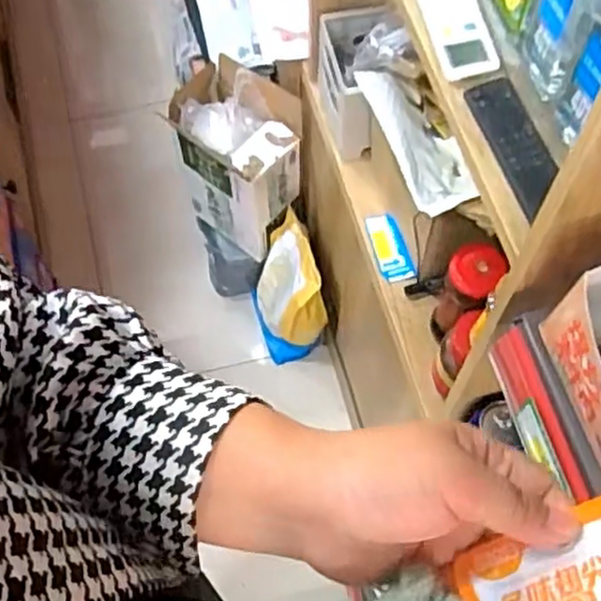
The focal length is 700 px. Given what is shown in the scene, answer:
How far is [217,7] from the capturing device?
1562mm

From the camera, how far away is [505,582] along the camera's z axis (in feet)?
0.951

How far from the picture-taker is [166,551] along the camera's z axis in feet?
1.057

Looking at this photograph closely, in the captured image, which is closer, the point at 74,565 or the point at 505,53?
the point at 74,565

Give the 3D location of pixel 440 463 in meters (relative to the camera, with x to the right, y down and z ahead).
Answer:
(0.055, 0.066, 0.271)

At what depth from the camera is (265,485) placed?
29.2 centimetres

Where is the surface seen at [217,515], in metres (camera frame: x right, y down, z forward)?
(-0.038, 0.100, 0.310)

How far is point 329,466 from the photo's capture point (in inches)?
11.05

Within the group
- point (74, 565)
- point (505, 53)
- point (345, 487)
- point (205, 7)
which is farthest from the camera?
point (205, 7)

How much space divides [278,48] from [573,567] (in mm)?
1022

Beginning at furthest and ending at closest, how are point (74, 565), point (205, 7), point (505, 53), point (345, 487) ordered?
point (205, 7), point (505, 53), point (345, 487), point (74, 565)

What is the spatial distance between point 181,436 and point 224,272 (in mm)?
1276

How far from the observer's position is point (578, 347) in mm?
470

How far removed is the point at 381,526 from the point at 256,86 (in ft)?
3.973

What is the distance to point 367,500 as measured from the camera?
0.272m

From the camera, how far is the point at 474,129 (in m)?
0.612

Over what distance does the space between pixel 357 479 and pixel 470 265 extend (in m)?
0.568

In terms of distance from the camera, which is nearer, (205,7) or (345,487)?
(345,487)

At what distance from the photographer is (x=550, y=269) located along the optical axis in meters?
0.548

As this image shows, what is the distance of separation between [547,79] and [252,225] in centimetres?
92.6

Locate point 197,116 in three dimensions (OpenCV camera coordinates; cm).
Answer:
(-19.5, -32.0, 139.3)

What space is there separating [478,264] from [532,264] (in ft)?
0.870
